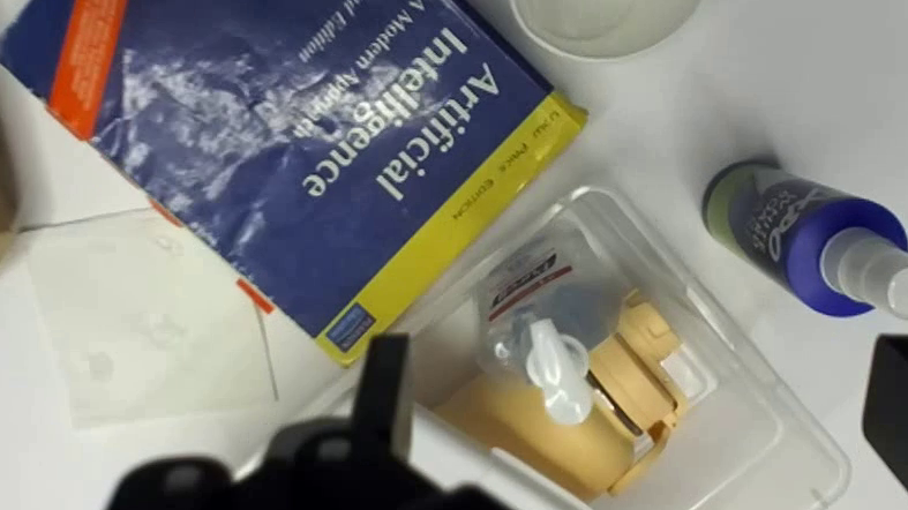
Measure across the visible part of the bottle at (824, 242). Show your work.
Actual size: about 4.5 cm
Endpoints: (804, 301), (842, 192)
Apparent size = sqrt((842 - 804)^2 + (301 - 192)^2) = 115 px
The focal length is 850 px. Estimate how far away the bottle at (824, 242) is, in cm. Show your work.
Depth = focal length * actual size / apparent size = 850 * 4.5 / 115 = 33.3 cm
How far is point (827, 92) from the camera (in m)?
0.46
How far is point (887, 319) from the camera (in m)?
0.49
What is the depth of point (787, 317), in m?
0.49
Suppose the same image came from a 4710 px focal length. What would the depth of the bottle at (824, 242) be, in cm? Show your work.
Depth = focal length * actual size / apparent size = 4710 * 4.5 / 115 = 184.3 cm
